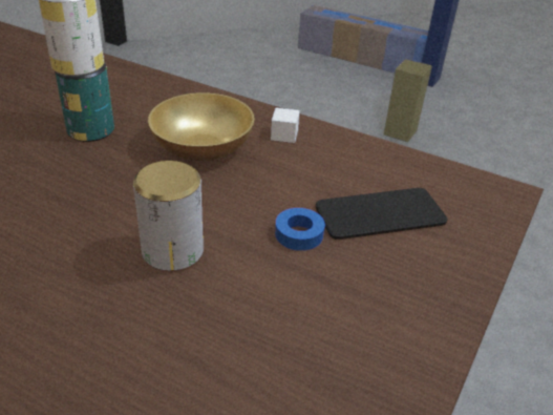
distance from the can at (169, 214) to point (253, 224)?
About 15.7 centimetres
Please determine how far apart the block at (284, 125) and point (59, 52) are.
About 33.8 centimetres
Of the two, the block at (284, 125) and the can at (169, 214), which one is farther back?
The block
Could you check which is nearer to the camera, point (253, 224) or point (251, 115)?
Point (253, 224)
